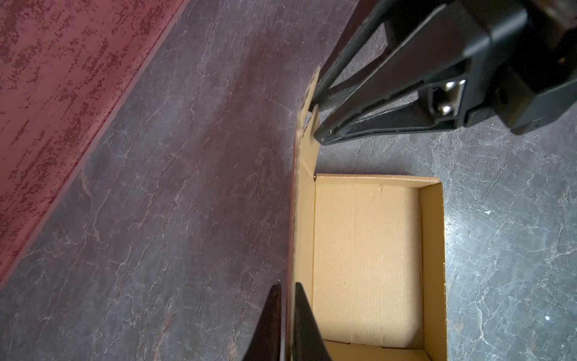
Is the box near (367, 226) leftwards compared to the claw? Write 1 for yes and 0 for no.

0

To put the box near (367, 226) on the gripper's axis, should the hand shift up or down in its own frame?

Down.

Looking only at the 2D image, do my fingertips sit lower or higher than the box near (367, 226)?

Lower.

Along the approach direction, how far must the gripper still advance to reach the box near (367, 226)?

Approximately 141 mm.

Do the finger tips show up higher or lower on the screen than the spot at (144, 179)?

Lower.

